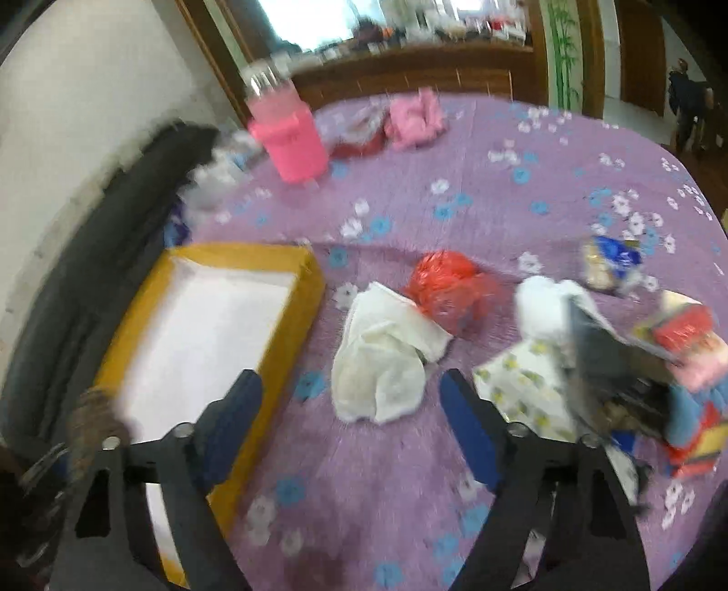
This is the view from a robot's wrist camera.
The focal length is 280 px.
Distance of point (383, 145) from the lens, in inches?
14.2 inches or so.
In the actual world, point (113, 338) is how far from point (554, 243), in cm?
My estimate is 119.8 centimetres.
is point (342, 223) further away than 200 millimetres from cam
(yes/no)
Yes
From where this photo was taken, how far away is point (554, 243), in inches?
It's roughly 7.7 inches from the lens.
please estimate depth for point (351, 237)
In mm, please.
271 millimetres or so.
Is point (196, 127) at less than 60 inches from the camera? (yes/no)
Yes
